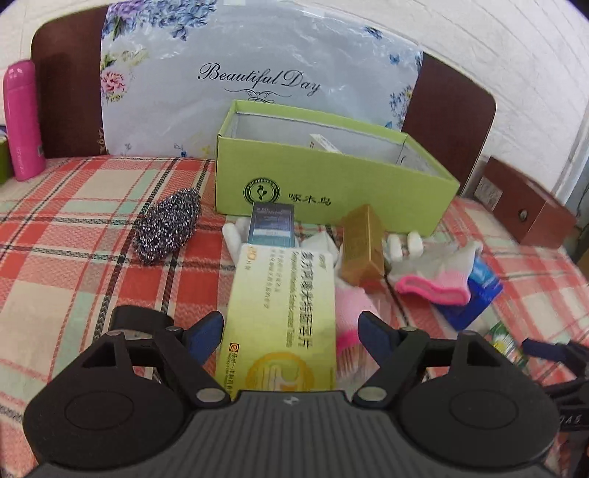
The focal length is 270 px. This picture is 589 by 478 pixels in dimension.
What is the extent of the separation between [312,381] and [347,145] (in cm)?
36.6

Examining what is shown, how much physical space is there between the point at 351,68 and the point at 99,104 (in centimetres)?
38.4

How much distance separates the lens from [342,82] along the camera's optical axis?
1.126 feet

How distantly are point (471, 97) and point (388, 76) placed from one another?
0.18 metres

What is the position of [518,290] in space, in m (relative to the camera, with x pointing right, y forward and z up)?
(0.348, 0.305, -0.064)

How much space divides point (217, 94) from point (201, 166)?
0.11m

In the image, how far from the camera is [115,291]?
188mm

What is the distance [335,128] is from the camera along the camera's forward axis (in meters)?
0.38

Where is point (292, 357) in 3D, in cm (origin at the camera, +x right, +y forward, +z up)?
(0.1, 12.2, -5.1)

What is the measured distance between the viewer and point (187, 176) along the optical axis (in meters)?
0.33

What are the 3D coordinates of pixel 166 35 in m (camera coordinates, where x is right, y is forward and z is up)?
(-0.168, 0.257, 0.288)

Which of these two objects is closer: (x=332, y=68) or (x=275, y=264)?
(x=275, y=264)

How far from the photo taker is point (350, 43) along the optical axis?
0.996 ft

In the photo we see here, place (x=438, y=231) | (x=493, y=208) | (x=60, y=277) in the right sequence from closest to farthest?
(x=60, y=277) < (x=438, y=231) < (x=493, y=208)

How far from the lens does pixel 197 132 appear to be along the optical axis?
1.211 ft

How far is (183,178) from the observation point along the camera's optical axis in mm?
324

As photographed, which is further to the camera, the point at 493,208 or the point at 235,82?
the point at 493,208

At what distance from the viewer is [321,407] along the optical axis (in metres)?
0.06

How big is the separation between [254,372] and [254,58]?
1.217ft

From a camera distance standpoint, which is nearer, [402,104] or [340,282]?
[340,282]

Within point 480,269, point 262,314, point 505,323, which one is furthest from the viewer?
point 505,323

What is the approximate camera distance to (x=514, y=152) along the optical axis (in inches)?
18.62

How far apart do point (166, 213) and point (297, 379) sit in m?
0.17
